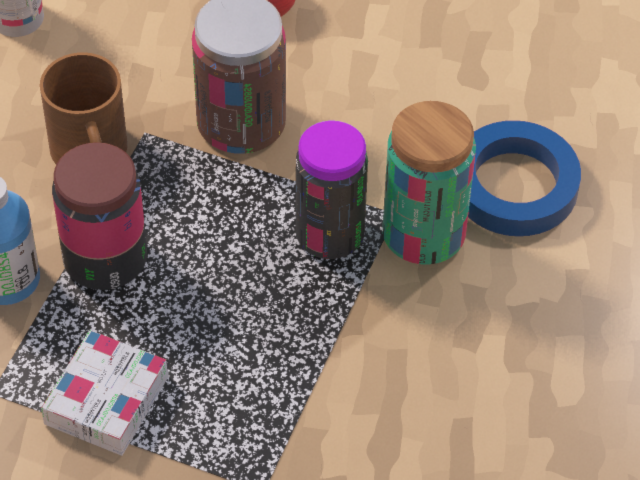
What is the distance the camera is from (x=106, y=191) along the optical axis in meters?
1.664

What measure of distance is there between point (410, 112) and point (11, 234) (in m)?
0.351

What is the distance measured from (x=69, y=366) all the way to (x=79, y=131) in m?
0.227

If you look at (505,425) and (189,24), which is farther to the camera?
(189,24)

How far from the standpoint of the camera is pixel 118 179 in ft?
5.486

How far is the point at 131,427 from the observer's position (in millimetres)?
1653

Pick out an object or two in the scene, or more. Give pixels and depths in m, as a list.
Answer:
- mug (82, 92): 1.842 m
- box (105, 392): 1.662 m

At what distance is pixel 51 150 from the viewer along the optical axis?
183.1 centimetres

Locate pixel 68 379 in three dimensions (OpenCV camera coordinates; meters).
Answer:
(-0.210, 0.116, 1.669)

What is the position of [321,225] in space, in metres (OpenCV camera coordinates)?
(0.001, -0.013, 1.733)

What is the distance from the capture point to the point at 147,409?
1678 mm

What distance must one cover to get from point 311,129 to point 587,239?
281mm

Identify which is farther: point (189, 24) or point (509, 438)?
point (189, 24)

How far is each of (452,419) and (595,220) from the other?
251 millimetres

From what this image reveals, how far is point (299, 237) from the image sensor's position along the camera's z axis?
1.773 metres

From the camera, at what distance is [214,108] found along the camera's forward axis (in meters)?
1.801

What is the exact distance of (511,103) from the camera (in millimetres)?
1890

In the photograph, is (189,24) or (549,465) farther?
(189,24)
